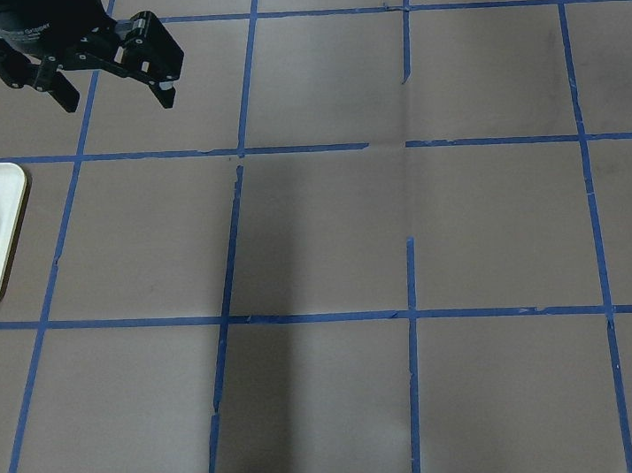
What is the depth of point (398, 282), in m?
0.803
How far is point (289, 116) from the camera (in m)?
0.914
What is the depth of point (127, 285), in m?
0.823
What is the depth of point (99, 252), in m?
0.839
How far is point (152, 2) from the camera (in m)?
1.018
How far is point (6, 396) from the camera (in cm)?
77.1
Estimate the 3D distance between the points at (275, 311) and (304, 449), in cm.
16.8
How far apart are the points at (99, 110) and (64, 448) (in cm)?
46.7
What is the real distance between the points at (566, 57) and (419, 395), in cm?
53.0
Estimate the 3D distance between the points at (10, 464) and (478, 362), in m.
0.575
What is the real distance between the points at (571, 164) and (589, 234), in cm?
10.3
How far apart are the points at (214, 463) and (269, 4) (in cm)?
66.4
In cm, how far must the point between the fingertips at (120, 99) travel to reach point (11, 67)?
9.1
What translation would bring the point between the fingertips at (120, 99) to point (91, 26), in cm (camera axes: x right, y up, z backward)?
2.7, 4.5, 11.0
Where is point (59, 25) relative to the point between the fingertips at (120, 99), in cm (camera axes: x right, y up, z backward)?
1.5, 4.1, 13.2
